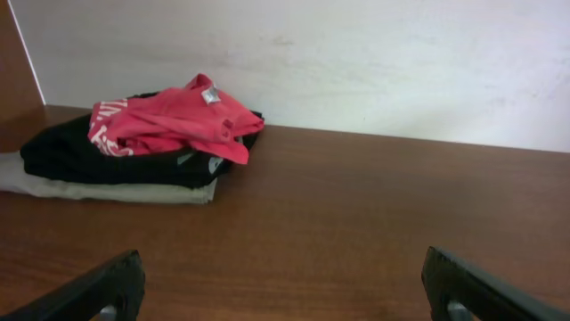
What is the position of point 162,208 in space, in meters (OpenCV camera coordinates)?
(-0.160, 0.060, 0.375)

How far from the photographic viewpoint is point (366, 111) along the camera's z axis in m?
0.610

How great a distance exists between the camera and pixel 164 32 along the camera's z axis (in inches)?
21.89

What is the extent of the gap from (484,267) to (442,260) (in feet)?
1.044

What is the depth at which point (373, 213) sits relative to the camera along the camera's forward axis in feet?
1.309

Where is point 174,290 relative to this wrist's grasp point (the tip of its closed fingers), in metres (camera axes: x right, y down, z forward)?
(-0.106, 0.089, 0.179)

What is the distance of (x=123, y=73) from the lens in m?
0.601

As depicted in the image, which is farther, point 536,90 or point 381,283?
point 536,90

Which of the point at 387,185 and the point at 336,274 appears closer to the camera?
the point at 336,274

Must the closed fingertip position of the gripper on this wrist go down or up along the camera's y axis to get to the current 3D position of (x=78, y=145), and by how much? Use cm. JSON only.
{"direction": "up", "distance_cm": 5.5}

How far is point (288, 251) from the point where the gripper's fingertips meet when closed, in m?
0.243

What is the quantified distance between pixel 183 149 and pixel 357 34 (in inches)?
15.03

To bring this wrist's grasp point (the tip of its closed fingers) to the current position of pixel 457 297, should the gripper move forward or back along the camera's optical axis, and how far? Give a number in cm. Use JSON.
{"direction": "back", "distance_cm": 1.8}

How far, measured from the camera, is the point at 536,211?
1.420 ft

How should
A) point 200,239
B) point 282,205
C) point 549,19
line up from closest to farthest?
1. point 200,239
2. point 282,205
3. point 549,19

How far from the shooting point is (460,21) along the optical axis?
518mm

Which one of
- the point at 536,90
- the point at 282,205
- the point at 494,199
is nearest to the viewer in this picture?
the point at 282,205

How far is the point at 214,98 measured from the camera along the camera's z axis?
0.480 metres

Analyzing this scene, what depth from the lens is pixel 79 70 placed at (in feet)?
1.980

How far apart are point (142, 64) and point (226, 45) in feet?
0.597

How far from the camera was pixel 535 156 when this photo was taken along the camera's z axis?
0.606 metres

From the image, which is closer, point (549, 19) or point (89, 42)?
point (549, 19)

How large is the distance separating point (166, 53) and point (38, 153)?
29.5 centimetres

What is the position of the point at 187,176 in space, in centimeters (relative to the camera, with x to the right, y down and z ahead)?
(-12.6, 1.9, 37.1)

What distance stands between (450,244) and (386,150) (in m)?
0.253

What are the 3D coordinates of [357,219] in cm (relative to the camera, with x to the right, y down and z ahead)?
(9.5, 7.7, 38.5)

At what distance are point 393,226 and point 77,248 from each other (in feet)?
1.222
